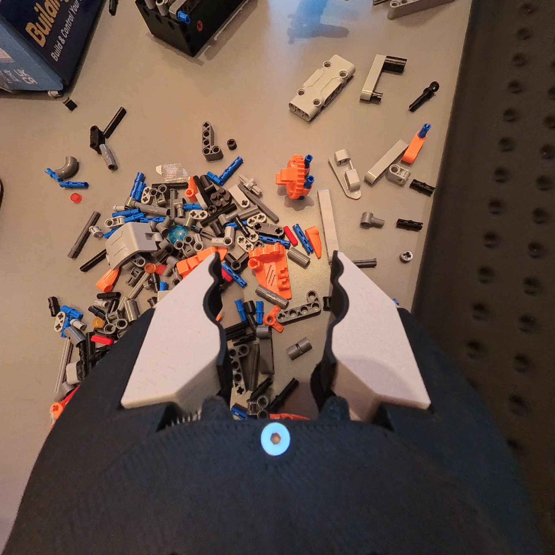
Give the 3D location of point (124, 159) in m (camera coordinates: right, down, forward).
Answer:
(-0.136, -0.105, 0.206)

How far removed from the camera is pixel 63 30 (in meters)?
0.213

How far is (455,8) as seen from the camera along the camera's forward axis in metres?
0.193

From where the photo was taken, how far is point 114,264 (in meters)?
0.175

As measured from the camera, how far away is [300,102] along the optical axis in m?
0.187

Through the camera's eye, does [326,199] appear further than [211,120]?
No

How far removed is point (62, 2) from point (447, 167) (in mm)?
357

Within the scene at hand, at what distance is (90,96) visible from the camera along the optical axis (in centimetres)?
22.5

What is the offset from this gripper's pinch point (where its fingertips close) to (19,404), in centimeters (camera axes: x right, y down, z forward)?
(-19.5, 11.1, 2.4)

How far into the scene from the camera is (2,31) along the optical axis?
0.597ft

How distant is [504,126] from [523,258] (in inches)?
3.49

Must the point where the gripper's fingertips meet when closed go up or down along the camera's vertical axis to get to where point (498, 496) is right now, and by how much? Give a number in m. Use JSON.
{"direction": "down", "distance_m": 0.057}

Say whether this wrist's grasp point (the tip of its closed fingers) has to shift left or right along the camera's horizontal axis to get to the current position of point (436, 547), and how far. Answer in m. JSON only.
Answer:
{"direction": "right", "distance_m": 0.025}

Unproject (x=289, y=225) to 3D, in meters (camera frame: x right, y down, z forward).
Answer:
(0.009, -0.039, 0.177)

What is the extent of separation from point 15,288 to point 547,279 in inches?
14.85

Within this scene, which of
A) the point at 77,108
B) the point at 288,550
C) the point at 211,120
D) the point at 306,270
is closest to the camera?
the point at 288,550

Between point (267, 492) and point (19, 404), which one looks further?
point (19, 404)

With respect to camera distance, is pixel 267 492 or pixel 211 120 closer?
pixel 267 492

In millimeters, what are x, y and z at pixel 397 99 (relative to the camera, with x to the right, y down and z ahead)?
(95, -141, 184)

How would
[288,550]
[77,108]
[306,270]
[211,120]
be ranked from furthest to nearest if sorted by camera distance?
[77,108] → [211,120] → [306,270] → [288,550]

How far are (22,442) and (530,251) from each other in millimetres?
361

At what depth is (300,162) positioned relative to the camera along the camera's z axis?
158mm

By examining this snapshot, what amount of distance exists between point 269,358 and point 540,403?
14.6 cm

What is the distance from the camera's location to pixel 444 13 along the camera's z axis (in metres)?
0.193

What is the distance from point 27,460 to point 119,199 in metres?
0.205

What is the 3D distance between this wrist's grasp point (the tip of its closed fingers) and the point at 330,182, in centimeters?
7.6

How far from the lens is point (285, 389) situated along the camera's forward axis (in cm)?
15.1
